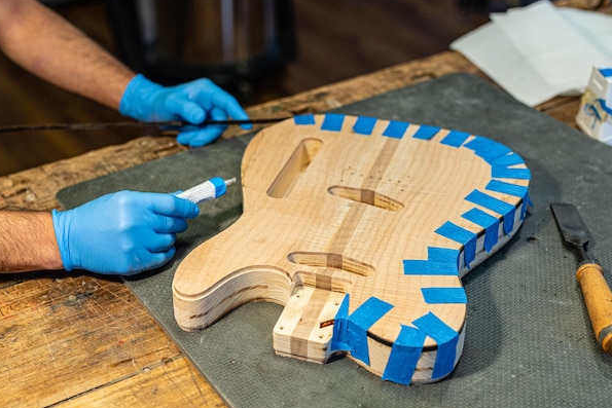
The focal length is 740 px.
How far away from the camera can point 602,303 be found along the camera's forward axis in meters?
0.96

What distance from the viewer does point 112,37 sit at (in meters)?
3.43

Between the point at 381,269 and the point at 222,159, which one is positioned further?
the point at 222,159

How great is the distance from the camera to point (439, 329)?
877 millimetres

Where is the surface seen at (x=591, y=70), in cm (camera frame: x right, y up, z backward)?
(58, 27, -149)

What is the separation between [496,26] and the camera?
1776mm

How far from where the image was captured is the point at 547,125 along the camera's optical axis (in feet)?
4.70

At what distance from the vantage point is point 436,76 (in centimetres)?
165

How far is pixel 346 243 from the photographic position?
3.35 ft

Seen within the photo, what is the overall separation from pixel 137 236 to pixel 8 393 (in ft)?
0.85

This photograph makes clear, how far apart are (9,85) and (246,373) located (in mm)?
2601

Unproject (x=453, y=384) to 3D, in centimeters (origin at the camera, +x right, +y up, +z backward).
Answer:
(18, -22, -90)

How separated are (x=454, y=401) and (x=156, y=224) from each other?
1.56 ft

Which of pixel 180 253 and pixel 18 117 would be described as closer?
pixel 180 253

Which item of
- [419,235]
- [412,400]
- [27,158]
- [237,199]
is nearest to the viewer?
[412,400]

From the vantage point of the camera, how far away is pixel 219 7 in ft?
9.45

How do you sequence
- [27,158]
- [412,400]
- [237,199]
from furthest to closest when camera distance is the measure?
1. [27,158]
2. [237,199]
3. [412,400]

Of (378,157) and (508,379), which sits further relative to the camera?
(378,157)

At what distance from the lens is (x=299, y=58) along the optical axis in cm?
328

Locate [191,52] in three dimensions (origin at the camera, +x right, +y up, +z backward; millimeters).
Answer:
(-462, 612, -2978)

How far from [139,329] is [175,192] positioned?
0.84 feet

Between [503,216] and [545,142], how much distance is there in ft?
1.25

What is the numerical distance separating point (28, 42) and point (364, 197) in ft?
2.80
